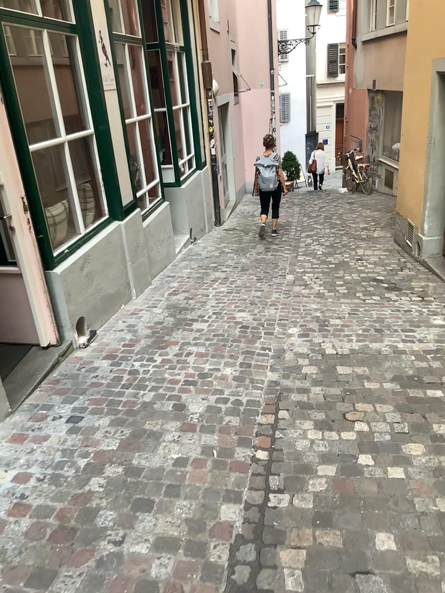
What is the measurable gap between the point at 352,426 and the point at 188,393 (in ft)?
3.27

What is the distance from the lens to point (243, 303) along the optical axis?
4.59 metres

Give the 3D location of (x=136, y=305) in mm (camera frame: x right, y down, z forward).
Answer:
(-784, 146, 4566)

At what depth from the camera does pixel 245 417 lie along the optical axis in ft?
9.09

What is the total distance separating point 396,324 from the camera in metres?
4.01

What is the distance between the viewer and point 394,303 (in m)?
4.49

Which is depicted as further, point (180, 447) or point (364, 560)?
point (180, 447)

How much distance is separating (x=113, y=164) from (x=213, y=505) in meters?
3.32

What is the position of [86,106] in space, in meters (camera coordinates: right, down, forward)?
(-1.13, -1.53, 4.10)

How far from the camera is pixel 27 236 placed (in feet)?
10.6

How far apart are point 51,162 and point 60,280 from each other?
139 centimetres

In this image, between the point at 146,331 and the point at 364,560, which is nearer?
the point at 364,560

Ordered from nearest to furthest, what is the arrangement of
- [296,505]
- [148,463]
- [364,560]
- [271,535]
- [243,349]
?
[364,560] → [271,535] → [296,505] → [148,463] → [243,349]

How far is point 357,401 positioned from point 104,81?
3.38 meters

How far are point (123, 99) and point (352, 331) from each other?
2.92 metres

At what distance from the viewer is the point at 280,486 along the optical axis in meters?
2.20

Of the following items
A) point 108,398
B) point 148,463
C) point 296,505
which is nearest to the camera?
point 296,505

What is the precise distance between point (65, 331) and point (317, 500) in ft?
7.21

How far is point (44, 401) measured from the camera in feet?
9.65

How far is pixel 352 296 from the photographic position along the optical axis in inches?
185

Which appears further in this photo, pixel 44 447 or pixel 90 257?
pixel 90 257

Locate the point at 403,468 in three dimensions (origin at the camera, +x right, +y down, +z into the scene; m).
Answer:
(0.84, 0.82, 2.27)

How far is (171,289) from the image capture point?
499 centimetres
